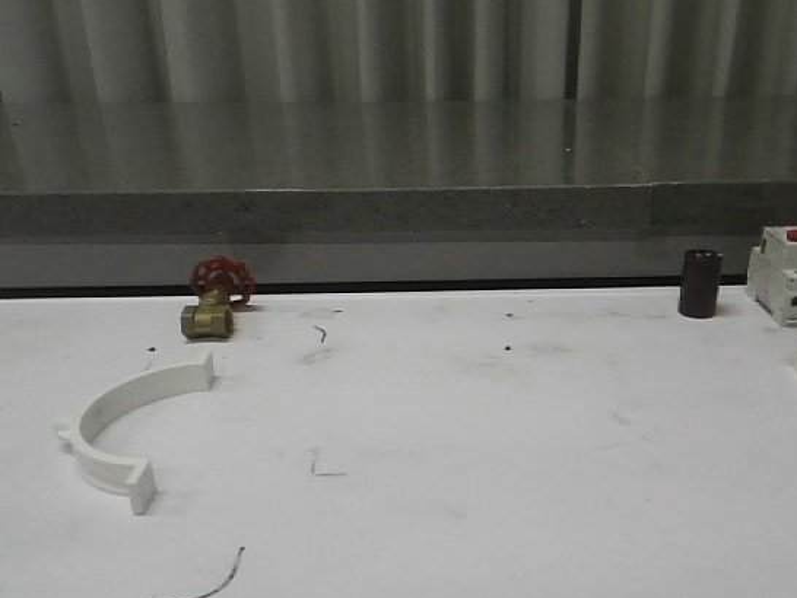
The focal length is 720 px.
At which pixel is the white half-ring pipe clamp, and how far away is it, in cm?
(102, 467), 38.7 cm
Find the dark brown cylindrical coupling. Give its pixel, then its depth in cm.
(699, 269), 57.6 cm
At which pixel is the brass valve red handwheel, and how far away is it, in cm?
(221, 282), 60.0 cm
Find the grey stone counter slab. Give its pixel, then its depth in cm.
(70, 168), 128.4 cm
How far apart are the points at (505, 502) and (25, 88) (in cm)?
124.9
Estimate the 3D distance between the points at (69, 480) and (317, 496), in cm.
14.2
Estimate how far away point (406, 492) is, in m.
0.388
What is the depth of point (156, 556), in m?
0.344
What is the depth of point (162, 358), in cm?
54.3
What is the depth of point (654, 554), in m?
0.343
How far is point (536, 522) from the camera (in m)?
0.364
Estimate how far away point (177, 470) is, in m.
0.410
